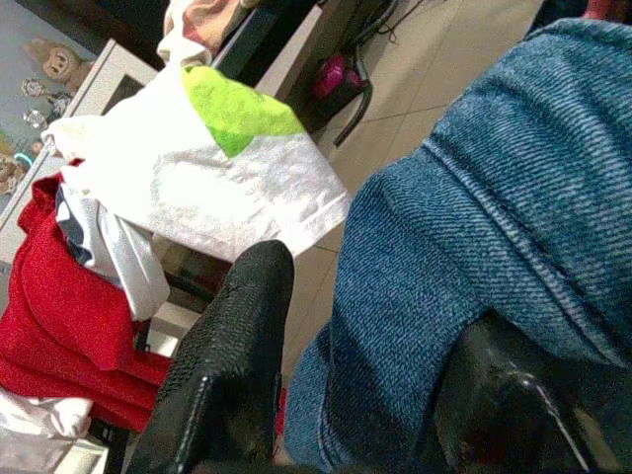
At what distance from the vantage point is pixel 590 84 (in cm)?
6.6

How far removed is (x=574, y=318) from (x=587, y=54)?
0.047 metres

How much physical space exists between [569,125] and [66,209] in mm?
374

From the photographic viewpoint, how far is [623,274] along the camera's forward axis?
0.199 ft

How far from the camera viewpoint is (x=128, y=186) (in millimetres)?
314

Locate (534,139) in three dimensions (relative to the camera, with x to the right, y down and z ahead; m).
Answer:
(0.037, -0.017, 0.068)

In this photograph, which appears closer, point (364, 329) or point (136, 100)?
point (364, 329)

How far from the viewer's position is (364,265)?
0.314 feet

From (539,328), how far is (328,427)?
0.058m

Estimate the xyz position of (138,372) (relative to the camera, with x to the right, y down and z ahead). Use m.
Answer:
(-0.168, 0.128, 0.371)

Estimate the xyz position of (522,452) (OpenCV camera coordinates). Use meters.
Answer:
(0.032, 0.034, 0.062)

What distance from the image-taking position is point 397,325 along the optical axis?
85mm

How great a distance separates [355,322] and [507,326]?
3.6cm

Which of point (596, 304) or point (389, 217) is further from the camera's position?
point (389, 217)

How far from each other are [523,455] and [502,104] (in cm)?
6.2

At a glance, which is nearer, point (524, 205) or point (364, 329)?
point (524, 205)

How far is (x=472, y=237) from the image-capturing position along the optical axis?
7.3 centimetres

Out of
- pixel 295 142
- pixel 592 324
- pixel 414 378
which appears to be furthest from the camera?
pixel 295 142

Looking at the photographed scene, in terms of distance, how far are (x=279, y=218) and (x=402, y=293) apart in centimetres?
23.5

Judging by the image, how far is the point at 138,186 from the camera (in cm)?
31.2

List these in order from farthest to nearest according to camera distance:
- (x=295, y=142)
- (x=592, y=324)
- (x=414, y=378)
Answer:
(x=295, y=142) → (x=414, y=378) → (x=592, y=324)

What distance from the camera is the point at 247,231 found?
31.6 centimetres

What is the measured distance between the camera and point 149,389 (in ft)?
1.336
